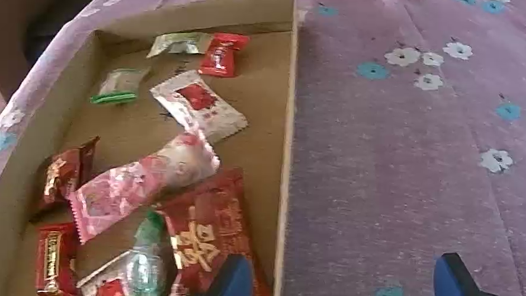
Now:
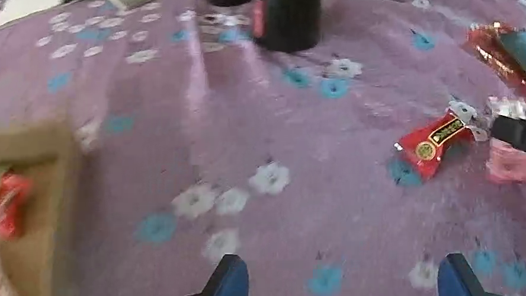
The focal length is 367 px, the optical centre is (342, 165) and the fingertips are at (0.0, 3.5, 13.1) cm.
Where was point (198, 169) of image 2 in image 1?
[401, 39]
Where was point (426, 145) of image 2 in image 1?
out of view
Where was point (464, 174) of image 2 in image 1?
out of view
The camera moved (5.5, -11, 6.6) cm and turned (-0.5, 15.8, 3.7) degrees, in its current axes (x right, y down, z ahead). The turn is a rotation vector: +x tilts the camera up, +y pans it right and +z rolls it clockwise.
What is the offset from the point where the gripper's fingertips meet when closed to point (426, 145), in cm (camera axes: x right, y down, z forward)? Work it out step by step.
Same point in image 1: out of view, so can't triangulate
Depth by eye ≈ 25.2 cm
Right of the camera = (x - centre x) × depth / focal length = (426 - 342) × 25.2 / 367 = 5.8 cm
Down from the camera = (y - centre y) × depth / focal length = (145 - 165) × 25.2 / 367 = -1.4 cm
Offset = (right, down, depth) - fingertips = (5.8, -1.4, 25.2) - (0.0, 3.5, 13.1) = (5.8, -4.9, 12.1) cm
Would closing now pinch that exact spot? no
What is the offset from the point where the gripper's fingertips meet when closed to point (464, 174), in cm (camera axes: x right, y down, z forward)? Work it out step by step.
Same point in image 1: out of view, so can't triangulate
Depth by eye ≈ 25.5 cm
Right of the camera ≈ 8.8 cm
Down from the camera ≈ 0.7 cm
Offset = (right, down, depth) - fingertips = (8.8, 0.7, 25.5) - (0.0, 3.5, 13.1) = (8.8, -2.8, 12.4) cm
Would closing now pinch that exact spot? no
